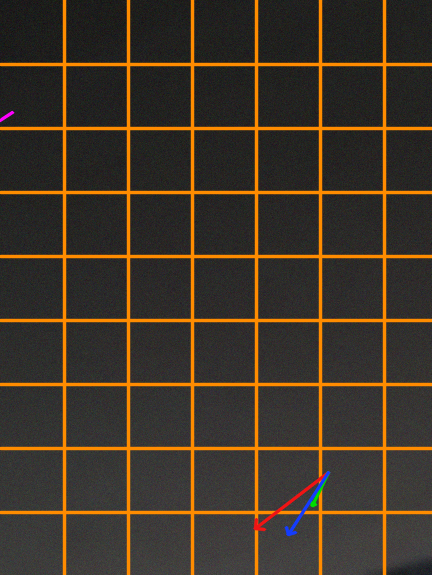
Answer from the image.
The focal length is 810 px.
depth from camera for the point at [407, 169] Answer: 1.9 in.
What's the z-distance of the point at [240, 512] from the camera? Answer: 2.0 in.
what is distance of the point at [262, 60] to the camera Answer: 1.8 in.
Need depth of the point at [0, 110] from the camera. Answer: 1.7 in.
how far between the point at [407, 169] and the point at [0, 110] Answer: 0.9 in.
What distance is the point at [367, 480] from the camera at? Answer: 2.0 in.
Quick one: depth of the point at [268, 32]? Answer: 1.8 in.
